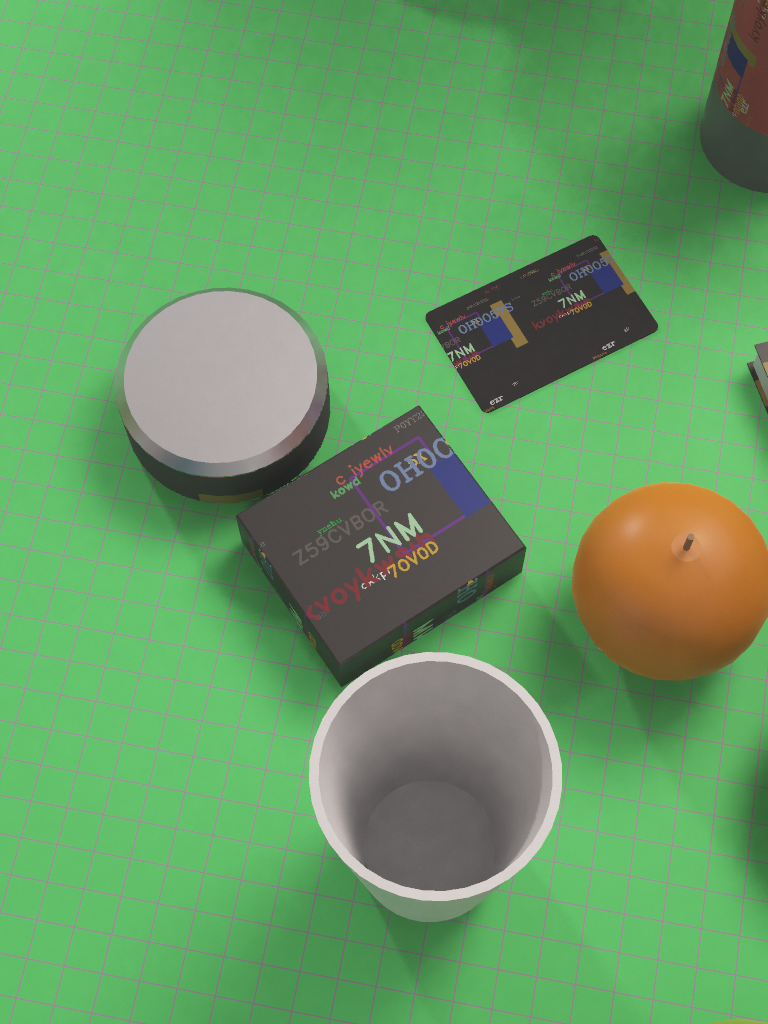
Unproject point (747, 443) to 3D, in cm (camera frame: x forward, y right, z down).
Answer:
(68.0, 15.0, -2.8)

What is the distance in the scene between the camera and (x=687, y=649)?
1.940ft

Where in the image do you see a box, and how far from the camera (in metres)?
(381,544), 0.633 metres

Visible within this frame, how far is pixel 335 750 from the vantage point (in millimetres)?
533

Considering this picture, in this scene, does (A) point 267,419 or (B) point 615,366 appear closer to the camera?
(A) point 267,419

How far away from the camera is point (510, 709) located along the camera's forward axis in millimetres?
533

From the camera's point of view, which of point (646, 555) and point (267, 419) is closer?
point (646, 555)

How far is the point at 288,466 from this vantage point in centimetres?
65.6

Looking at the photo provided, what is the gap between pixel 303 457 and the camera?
26.05 inches

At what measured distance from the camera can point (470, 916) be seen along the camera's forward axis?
0.606 m

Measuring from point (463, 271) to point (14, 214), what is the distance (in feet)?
0.655

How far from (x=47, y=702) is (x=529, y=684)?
18.7 centimetres

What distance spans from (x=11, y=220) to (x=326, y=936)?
1.116 ft

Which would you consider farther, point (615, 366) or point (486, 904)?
point (615, 366)

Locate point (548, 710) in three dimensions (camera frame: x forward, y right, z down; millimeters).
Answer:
(636, 64, 77)

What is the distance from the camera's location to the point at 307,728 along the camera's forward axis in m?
0.635

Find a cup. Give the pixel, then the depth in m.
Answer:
(435, 781), 0.622 m

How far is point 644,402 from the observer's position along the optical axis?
688 mm

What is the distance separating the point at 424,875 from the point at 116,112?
14.59 inches
